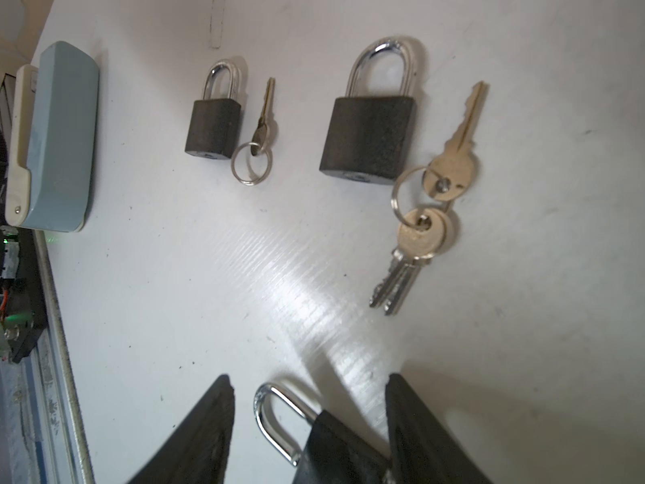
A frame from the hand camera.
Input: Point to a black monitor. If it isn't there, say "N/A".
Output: N/A
Input: what is distance of the spot at <112, 42> to the camera
Output: 23.3 centimeters
Input: Compare the white bench @ <186, 272> with the spot at <451, 431>: which one is closer to the camera? If it isn't there, say "N/A".
Output: the spot at <451, 431>
Input: Depth reading at the chrome shackle @ <287, 395>? If it isn't there, say "N/A".
Output: 11.9 centimeters
Input: Give an estimate of the distance between the spot at <323, 422> and the spot at <578, 401>.
Output: 7.8 centimeters
